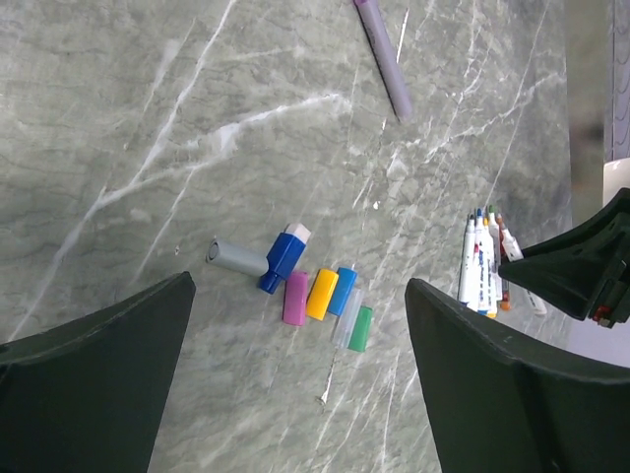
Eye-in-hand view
Taking depth into account, pixel (274, 75) and pixel (375, 345) are 20.2cm apart.
The photo places pixel (274, 75) at a depth of 20.1cm.
From the lens, pixel (37, 458) is about 7.1cm away.
In this image, the depth of pixel (375, 345) is roughly 29.3cm.
In camera coordinates, pixel (294, 314) has a depth of 22.3cm.
Measured from the camera, the closer of pixel (20, 142) and pixel (540, 368) is pixel (540, 368).
Measured in 3D, the distance from pixel (20, 142) to pixel (520, 268) is 37.6cm.
distance from pixel (540, 368) to pixel (37, 458) is roughly 9.3cm
